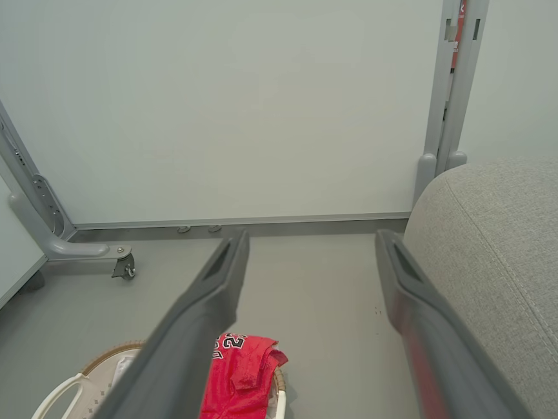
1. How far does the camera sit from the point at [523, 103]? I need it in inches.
24.6 inches.
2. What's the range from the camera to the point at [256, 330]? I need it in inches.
25.4 inches.
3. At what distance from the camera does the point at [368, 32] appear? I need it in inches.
23.3 inches.
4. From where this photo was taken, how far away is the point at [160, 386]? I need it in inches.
2.5 inches.
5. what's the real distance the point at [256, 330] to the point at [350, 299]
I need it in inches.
8.3 inches.
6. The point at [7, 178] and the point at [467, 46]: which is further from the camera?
The point at [7, 178].
